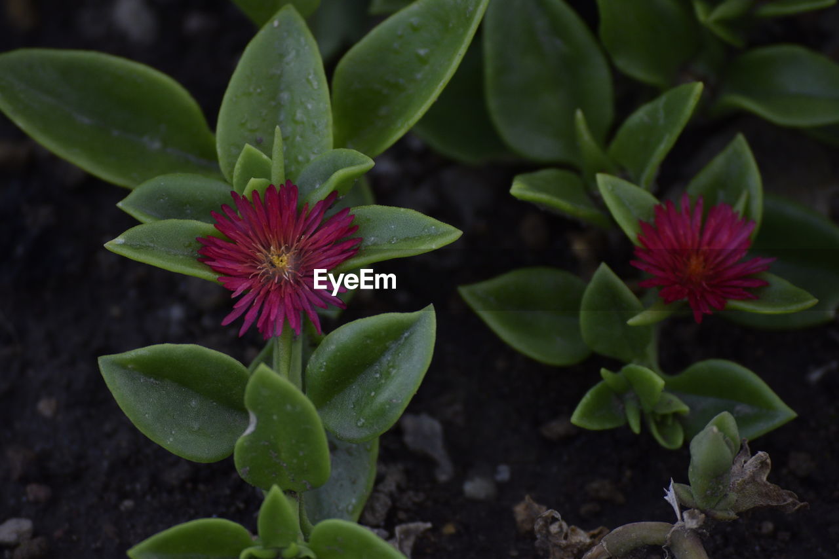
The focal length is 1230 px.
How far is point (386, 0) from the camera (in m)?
0.138
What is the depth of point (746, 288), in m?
0.118
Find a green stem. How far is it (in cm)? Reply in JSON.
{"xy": [283, 352], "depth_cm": 11.0}
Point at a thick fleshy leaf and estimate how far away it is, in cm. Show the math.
Pixel: (278, 97)
Endpoints: (266, 154), (293, 8)
Apparent size = √((293 - 266)² + (154 - 8)²) = 148 px
Actual size ≈ 1.4 cm
Distance from the camera = focal length × actual size / apparent size = 1230 × 1.4 / 148 = 11.6 cm
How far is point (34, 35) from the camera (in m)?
0.157
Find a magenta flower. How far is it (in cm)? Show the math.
Pixel: (277, 257)
Endpoints: (225, 324), (334, 192)
Apparent size = √((334 - 225)² + (324 - 192)²) = 171 px
Actual size ≈ 1.5 cm
Distance from the camera = focal length × actual size / apparent size = 1230 × 1.5 / 171 = 10.8 cm
